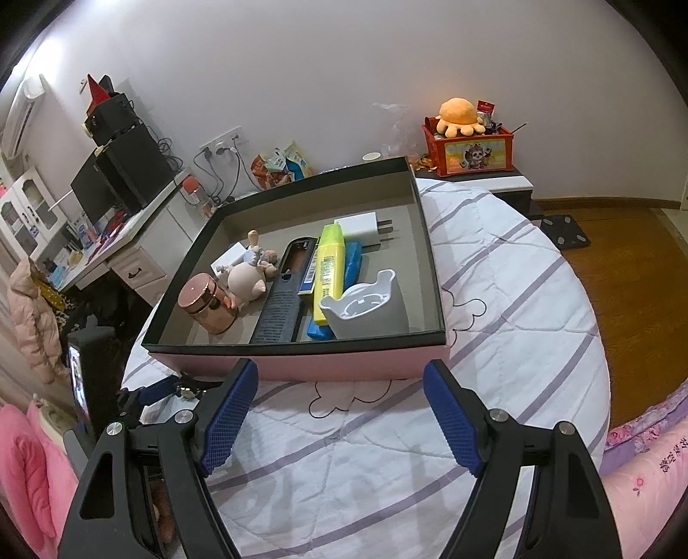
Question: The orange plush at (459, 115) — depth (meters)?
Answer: 0.718m

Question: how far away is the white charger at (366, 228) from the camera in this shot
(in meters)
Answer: 0.264m

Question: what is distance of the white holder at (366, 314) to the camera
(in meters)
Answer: 0.166m

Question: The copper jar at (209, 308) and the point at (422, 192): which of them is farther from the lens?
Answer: the point at (422, 192)

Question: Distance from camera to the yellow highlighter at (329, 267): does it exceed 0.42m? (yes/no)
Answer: no

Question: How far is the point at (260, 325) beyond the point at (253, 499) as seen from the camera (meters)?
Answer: 0.091m

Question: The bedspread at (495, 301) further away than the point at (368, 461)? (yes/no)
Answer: yes

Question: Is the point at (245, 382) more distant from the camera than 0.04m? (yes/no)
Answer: yes

